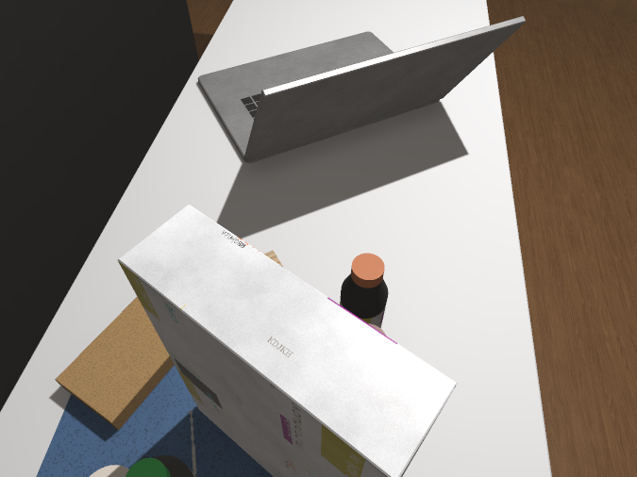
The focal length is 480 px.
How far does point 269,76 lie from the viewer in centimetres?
84.0

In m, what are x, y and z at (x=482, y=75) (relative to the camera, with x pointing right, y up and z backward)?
(0.296, 0.294, -0.865)

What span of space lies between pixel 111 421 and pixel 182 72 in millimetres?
1376

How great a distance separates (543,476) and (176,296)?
1.295ft

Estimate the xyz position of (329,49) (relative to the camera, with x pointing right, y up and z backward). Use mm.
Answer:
(21, 355, -896)

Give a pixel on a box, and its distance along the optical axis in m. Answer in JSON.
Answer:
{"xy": [119, 367], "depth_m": 0.497}

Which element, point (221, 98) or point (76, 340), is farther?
point (221, 98)

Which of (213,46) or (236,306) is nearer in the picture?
(236,306)

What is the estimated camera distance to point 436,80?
0.696 m

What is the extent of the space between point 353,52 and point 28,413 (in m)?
0.751

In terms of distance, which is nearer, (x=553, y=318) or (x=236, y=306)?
(x=236, y=306)

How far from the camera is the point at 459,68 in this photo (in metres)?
0.682

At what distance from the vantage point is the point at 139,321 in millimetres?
530

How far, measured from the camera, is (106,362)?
1.642 feet

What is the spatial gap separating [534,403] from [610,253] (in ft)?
4.224

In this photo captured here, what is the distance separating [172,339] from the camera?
0.340 metres

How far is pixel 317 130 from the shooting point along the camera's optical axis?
0.701m

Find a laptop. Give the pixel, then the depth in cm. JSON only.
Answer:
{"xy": [341, 89], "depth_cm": 57.3}

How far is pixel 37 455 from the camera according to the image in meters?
0.467
